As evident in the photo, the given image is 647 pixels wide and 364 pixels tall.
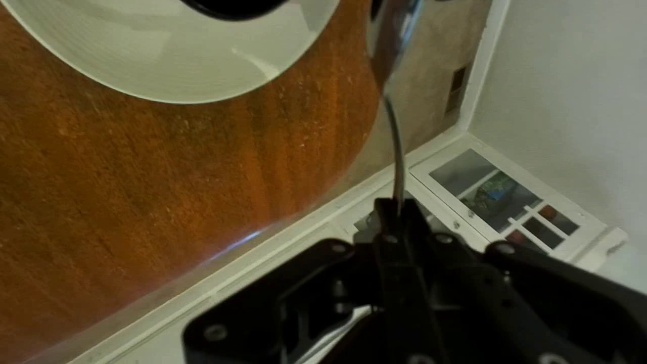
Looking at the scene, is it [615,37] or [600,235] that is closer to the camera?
[615,37]

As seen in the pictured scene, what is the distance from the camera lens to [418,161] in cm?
223.8

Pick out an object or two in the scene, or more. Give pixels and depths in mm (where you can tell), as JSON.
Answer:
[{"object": "plate", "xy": [151, 65], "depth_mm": 249}, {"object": "metal spoon", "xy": [396, 129]}]

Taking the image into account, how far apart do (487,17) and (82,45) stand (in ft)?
6.321

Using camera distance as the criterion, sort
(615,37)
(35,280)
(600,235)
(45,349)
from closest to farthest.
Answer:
(35,280), (45,349), (615,37), (600,235)

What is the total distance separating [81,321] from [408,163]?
6.586 ft

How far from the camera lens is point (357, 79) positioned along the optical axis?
404 mm

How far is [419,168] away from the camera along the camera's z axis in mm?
2205

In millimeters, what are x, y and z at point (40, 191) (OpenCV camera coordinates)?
(-215, 6, 280)

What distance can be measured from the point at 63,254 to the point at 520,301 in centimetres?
36.7

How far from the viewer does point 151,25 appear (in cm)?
24.3

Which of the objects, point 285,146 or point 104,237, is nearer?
point 104,237

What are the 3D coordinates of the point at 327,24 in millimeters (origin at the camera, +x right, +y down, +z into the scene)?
(1, -143, 334)

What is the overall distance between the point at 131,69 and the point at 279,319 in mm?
215

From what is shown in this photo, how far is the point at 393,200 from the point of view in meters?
0.163

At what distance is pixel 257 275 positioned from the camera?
177.2 cm

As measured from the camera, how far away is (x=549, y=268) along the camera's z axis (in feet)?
0.360

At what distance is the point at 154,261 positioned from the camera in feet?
1.314
